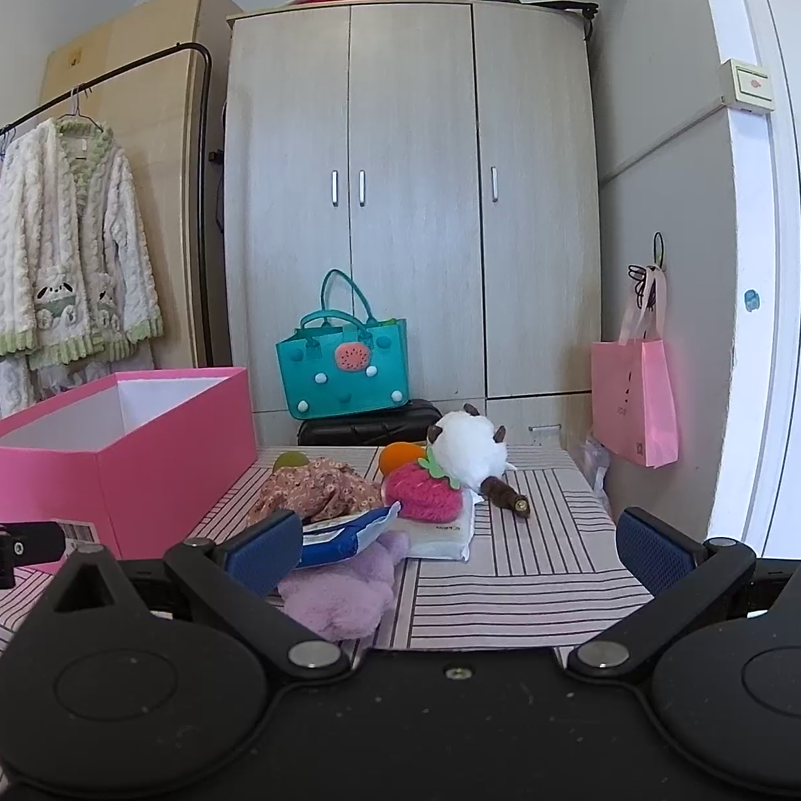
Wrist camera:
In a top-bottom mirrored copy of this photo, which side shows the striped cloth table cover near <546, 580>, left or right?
right
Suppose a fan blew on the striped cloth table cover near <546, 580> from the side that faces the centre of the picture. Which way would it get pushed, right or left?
right
